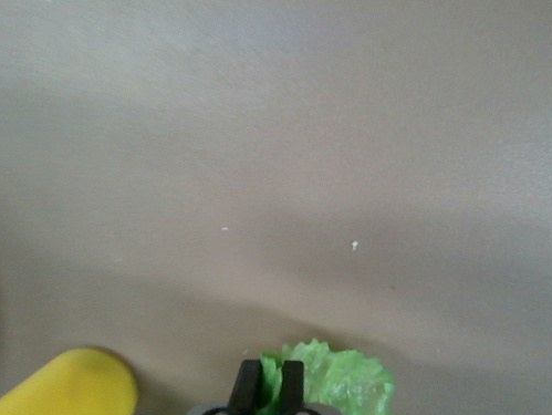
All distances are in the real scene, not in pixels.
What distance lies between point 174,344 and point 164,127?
98 millimetres

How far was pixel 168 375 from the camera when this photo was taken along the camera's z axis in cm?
20.1

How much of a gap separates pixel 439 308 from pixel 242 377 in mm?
94

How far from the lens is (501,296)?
0.591 feet

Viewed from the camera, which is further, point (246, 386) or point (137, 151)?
point (137, 151)

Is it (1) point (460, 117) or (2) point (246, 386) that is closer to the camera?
(2) point (246, 386)

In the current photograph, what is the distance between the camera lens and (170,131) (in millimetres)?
187

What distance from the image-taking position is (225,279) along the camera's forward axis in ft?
0.631

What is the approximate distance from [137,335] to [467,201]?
0.525 feet

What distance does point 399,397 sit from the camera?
0.190m

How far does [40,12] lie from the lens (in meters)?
0.187

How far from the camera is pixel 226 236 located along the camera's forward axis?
190mm

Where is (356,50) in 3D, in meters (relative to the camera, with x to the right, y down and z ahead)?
(0.033, -0.063, 0.175)

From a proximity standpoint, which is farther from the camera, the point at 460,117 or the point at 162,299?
the point at 162,299

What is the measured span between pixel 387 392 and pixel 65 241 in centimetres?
15.4

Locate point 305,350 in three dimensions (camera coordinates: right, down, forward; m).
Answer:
(0.012, 0.057, 0.166)

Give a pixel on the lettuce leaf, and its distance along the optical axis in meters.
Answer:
[327, 380], 0.156 meters

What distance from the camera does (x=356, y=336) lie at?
189mm
